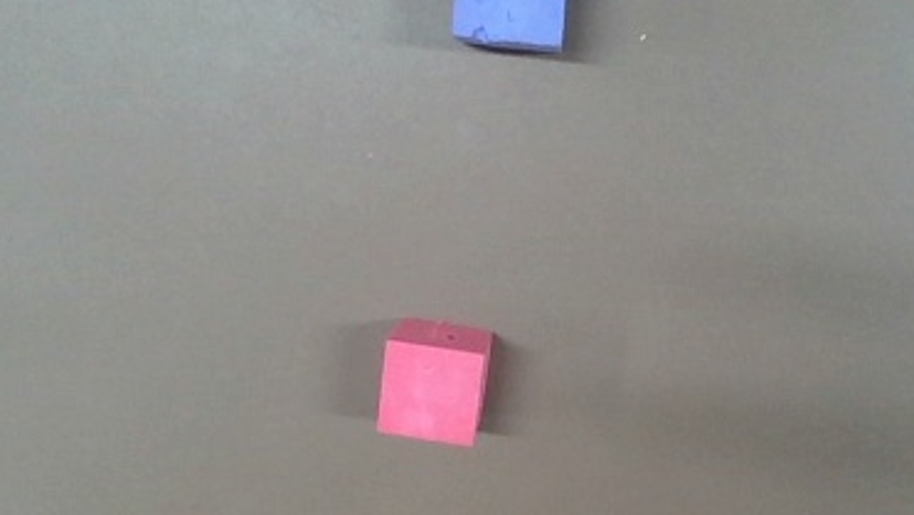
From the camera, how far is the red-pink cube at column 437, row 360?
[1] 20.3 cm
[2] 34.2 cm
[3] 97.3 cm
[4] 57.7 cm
[4] 57.7 cm
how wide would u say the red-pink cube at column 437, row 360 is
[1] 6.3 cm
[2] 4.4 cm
[1] 6.3 cm
